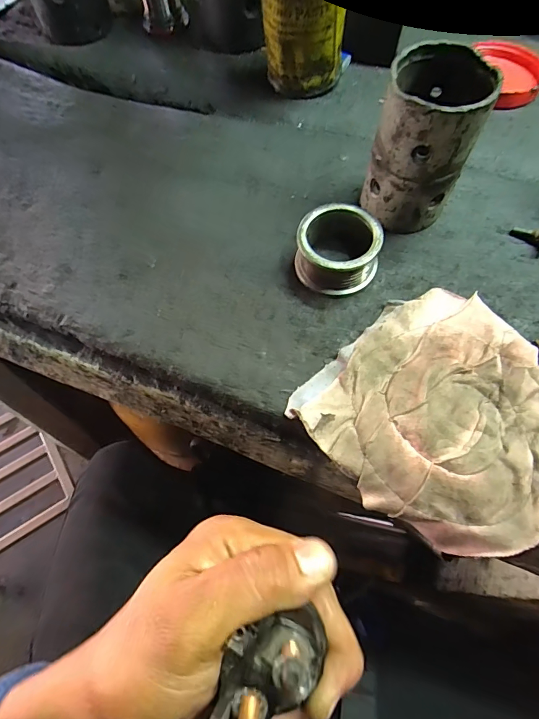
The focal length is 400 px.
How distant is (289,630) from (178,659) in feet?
0.14

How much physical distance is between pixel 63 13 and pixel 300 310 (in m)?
0.43

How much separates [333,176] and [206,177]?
116 millimetres

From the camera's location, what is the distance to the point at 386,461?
0.803 ft

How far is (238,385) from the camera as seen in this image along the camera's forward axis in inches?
10.93

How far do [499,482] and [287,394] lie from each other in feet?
0.44

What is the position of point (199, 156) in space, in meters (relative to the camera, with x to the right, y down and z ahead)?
(-0.067, -0.192, 0.384)

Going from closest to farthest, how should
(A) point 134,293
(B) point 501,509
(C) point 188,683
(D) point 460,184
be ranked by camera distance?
(C) point 188,683
(B) point 501,509
(A) point 134,293
(D) point 460,184

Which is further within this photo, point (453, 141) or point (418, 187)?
point (418, 187)

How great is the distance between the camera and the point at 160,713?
15.2 centimetres

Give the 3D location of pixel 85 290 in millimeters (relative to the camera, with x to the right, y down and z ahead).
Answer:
(-145, -54, 320)

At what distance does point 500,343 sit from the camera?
0.929 feet

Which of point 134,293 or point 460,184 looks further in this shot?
point 460,184

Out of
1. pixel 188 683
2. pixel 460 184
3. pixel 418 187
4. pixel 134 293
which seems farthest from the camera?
pixel 460 184

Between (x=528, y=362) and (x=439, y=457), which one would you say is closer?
(x=439, y=457)

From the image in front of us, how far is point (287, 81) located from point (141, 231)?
0.21m

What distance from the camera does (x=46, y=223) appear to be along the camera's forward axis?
1.179 feet

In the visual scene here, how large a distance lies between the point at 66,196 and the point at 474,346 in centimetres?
36.9

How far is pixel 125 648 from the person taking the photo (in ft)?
0.53

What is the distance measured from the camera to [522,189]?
1.167 feet

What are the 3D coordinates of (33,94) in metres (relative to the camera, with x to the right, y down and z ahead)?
(-0.253, -0.284, 0.435)

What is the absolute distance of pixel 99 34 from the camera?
470mm

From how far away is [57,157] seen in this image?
0.40m
